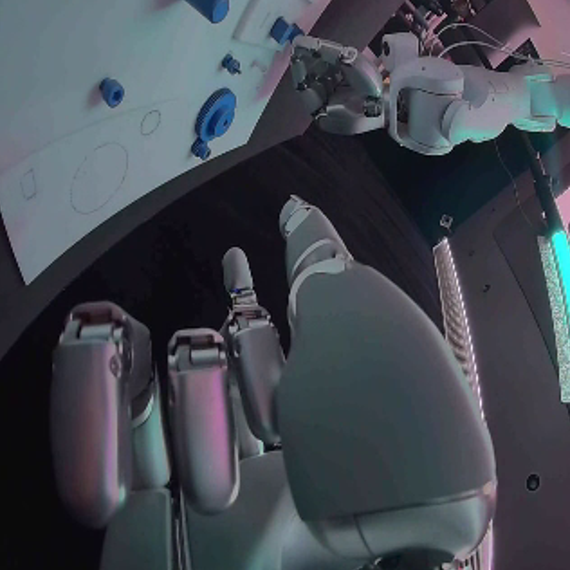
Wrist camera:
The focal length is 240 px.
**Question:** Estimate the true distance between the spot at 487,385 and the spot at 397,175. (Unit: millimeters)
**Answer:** A string stretched from the spot at 487,385 to the spot at 397,175 would measure 1986 millimeters.

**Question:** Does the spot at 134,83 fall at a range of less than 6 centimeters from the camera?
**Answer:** no

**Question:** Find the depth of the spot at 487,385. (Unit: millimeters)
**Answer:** The spot at 487,385 has a depth from the camera of 1118 millimeters.

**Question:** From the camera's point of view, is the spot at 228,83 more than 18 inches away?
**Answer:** no

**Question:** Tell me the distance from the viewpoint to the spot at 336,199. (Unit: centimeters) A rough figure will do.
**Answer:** The z-distance from the camera to the spot at 336,199 is 156 centimeters.

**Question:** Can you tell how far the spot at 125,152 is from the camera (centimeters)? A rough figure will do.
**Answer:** In this image, the depth of the spot at 125,152 is roughly 19 centimeters.

